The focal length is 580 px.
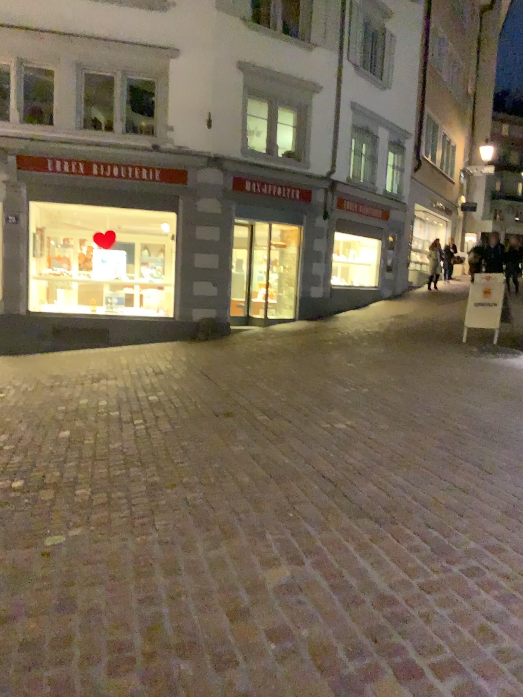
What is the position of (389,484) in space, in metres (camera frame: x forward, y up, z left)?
(3.35, -0.84, -0.75)

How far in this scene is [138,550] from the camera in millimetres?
2709

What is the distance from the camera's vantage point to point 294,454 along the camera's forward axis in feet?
13.2

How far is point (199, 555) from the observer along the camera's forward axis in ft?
8.59

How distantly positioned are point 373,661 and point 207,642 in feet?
1.86

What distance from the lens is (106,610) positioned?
223cm

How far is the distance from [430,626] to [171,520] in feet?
4.84

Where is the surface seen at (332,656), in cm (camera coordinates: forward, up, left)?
(189, -103, -24)

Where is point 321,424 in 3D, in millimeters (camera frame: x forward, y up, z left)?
(4773, -694, -504)

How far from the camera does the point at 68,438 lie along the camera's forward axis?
191 inches

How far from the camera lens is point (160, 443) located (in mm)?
4527

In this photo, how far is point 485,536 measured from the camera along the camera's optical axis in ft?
8.68

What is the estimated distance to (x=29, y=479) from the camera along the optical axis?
3871 millimetres

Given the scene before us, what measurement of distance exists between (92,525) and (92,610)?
2.72 ft

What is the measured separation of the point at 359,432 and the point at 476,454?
937 mm

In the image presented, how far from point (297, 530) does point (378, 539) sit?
40cm

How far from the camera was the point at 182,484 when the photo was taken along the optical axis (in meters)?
3.57
